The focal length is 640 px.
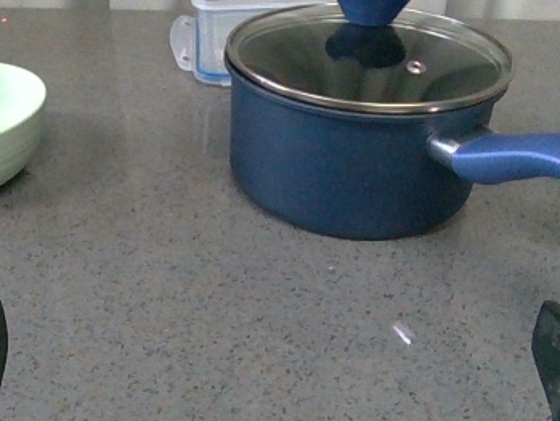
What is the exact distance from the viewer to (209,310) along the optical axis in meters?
0.33

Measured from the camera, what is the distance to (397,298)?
0.35 metres

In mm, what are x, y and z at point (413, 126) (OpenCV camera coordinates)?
(68, -44, 338)

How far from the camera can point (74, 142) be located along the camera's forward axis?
462 mm

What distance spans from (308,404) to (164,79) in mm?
365

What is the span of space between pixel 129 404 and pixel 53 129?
271 millimetres

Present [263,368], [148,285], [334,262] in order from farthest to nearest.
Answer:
[334,262], [148,285], [263,368]

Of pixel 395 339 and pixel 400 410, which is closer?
pixel 400 410

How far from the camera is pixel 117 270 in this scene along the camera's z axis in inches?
13.69

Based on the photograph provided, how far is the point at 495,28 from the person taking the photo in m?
0.73

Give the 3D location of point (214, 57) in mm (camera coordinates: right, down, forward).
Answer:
(-58, -135, 553)

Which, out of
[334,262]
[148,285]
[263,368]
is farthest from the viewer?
[334,262]

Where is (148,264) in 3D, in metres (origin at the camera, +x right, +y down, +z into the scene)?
(-0.074, 0.030, 0.353)

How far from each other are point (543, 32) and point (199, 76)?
0.40m

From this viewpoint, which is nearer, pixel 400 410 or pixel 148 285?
pixel 400 410

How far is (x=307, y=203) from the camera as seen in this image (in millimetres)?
377

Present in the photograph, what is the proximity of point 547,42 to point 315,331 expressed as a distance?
20.49 inches

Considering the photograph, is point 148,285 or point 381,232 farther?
point 381,232

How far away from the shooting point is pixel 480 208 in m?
0.42

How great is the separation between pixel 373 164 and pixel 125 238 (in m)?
0.15

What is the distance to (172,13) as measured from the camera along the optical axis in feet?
2.36

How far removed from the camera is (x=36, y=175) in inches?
16.54

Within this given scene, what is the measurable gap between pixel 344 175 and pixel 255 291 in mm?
80
